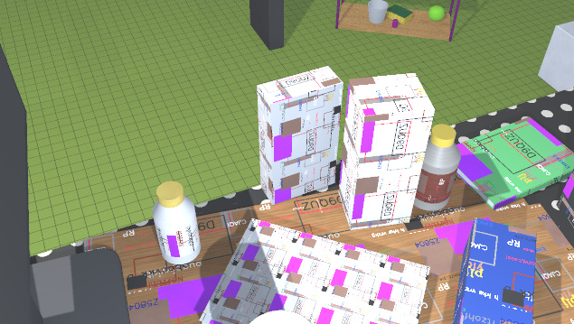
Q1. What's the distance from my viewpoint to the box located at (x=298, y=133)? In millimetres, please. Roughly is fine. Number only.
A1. 744

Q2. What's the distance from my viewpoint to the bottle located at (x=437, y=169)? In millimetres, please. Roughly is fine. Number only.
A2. 752

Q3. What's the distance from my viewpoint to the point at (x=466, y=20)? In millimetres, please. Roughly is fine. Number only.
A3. 2763

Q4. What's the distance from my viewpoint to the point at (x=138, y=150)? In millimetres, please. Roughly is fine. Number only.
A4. 2120

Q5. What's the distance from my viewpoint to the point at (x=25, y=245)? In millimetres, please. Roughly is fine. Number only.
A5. 627

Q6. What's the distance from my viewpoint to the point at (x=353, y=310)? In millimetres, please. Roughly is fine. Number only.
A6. 672

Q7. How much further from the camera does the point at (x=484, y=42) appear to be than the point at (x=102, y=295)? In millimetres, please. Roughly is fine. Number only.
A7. 1929

